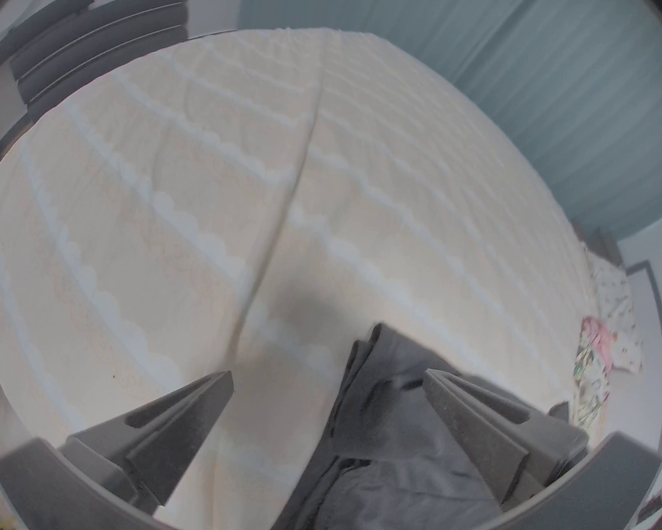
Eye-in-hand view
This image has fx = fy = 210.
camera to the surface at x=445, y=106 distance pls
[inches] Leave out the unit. 17.3
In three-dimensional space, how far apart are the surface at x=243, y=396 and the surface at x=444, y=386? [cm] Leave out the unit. 10.6
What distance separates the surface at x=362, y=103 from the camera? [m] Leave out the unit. 0.274
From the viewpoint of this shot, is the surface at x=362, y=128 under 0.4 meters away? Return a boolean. True
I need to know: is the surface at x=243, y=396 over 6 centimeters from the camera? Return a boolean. True
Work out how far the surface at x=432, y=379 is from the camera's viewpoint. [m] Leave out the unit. 0.082
